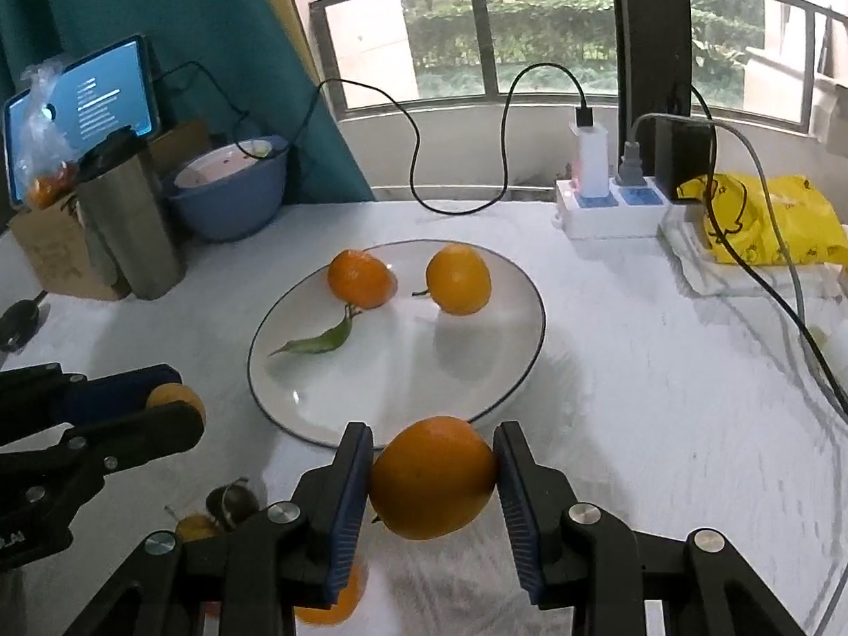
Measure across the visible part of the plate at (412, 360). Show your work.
Real size ≈ 17.4 cm
Edges: (249, 382), (542, 301)
Size in the image = sqrt((542 - 249)^2 + (382 - 301)^2) = 304 px
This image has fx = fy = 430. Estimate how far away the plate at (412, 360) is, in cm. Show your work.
Distance = focal length * real size / size in the image = 430 * 17.4 / 304 = 24.6 cm
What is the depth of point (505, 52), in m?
1.548
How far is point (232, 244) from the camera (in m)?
0.430
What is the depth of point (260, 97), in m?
0.398
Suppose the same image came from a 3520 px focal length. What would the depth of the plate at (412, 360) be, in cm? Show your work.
Distance = focal length * real size / size in the image = 3520 * 17.4 / 304 = 201.5 cm
